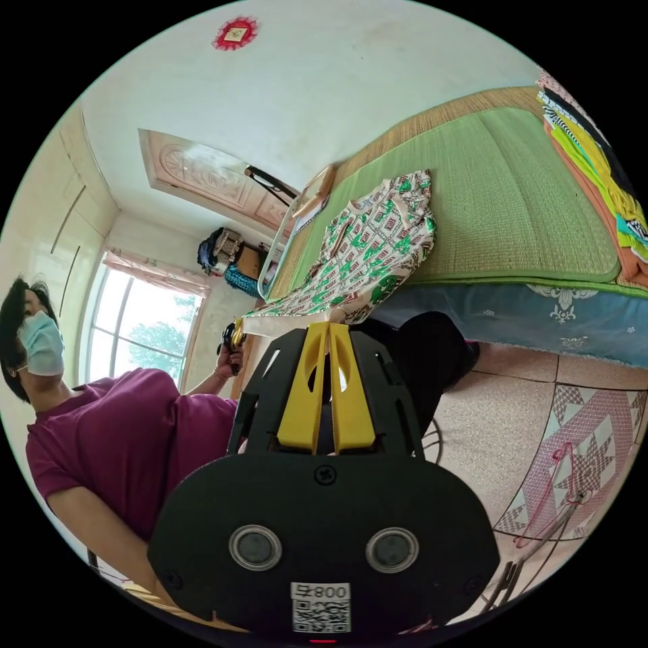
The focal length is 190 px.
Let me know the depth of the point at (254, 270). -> From the lens, the point at (254, 270) is about 265.0 cm away.
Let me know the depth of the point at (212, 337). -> From the lens, the point at (212, 337) is about 303.7 cm away.
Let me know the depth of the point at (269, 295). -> From the lens, the point at (269, 295) is about 116.9 cm away.
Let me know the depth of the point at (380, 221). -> From the lens, the point at (380, 221) is about 53.4 cm away.
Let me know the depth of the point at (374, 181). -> From the lens, the point at (374, 181) is about 64.9 cm away.
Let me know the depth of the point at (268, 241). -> From the lens, the point at (268, 241) is about 248.2 cm away.
